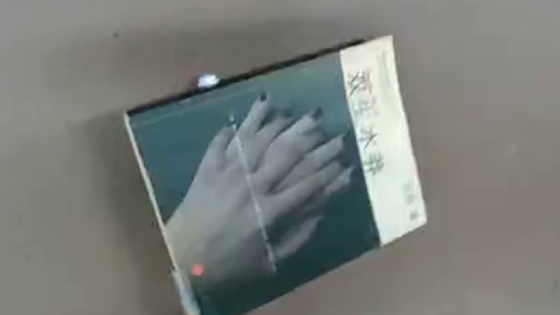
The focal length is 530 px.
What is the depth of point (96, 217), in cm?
36.1
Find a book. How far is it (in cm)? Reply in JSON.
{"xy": [280, 170], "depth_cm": 38.8}
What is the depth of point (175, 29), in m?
0.358
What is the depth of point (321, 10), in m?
0.402
